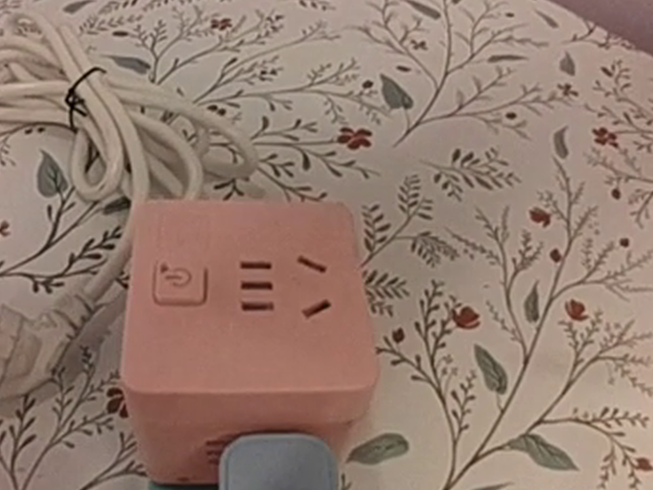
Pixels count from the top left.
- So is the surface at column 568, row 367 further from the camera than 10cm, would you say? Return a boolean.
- true
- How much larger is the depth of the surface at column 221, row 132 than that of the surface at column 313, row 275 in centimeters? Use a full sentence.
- In this image, the surface at column 221, row 132 is behind the surface at column 313, row 275 by roughly 14.8cm.
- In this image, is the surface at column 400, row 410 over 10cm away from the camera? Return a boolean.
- true
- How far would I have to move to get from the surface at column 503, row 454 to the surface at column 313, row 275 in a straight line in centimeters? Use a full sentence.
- The distance separating the surface at column 503, row 454 and the surface at column 313, row 275 is roughly 12.5cm.
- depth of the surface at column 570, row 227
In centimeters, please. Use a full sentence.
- The surface at column 570, row 227 has a depth from the camera of 31.7cm.
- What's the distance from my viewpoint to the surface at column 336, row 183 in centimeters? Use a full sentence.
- The distance between the lens and the surface at column 336, row 183 is 31.2cm.
